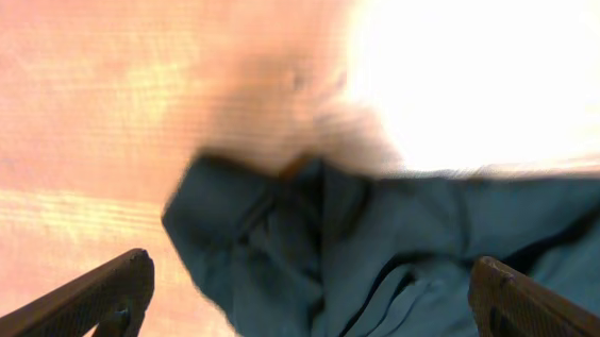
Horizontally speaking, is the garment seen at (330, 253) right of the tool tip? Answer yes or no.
yes

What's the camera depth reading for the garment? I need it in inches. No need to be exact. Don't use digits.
eleven inches

